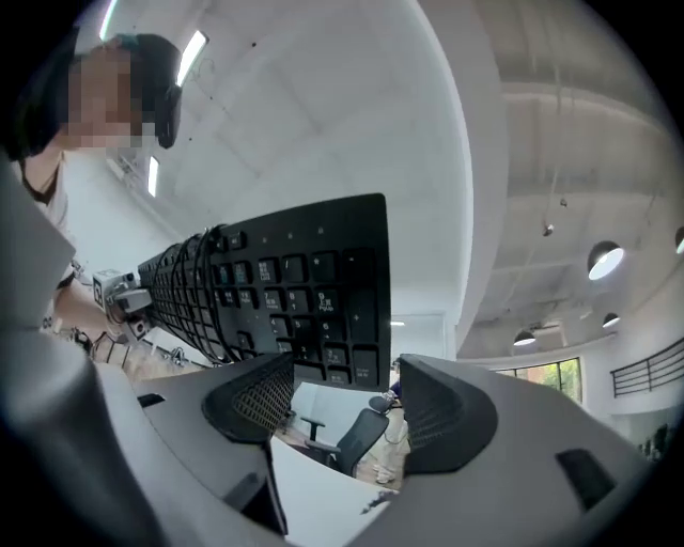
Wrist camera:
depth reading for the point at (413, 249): 3.03 m
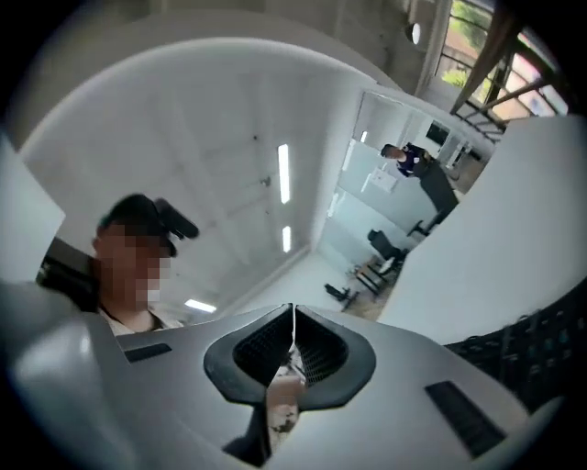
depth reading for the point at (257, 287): 4.93 m
